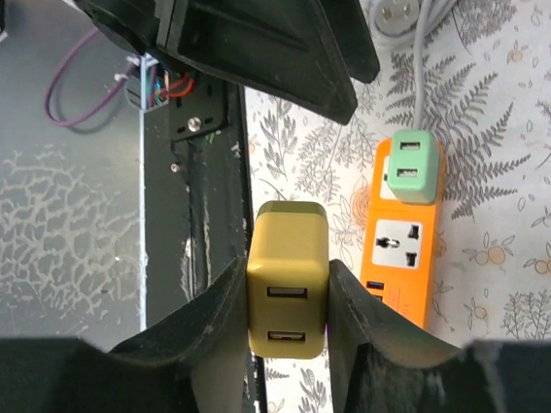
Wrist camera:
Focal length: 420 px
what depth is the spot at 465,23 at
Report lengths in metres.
0.344 metres.
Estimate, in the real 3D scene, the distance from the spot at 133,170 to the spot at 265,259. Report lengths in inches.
15.3 inches.
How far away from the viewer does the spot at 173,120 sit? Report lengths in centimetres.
45.6 centimetres.
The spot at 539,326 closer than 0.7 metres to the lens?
Yes.
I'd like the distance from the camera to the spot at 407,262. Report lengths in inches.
11.6 inches.
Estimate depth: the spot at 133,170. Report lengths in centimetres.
47.8 centimetres.
